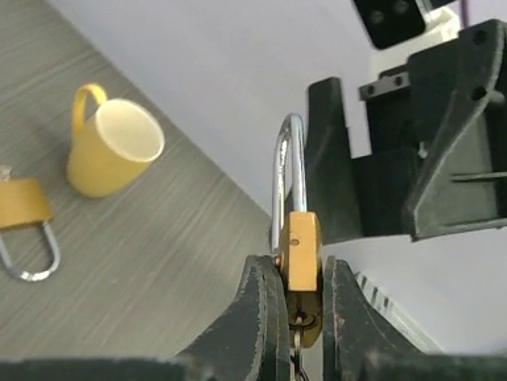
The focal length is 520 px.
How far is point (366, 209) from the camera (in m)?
0.300
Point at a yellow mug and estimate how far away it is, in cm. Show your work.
Location: (119, 140)
Edges: (112, 192), (121, 99)
Apparent span = √((121 - 112)² + (192 - 99)²) = 93 px
Actual span ≈ 10.7 cm
Depth = focal length × actual span / apparent span = 520 × 10.7 / 93 = 59.8 cm
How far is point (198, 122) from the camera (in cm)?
83.3
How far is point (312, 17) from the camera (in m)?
0.705
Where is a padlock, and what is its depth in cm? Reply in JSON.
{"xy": [11, 203], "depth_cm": 52.6}
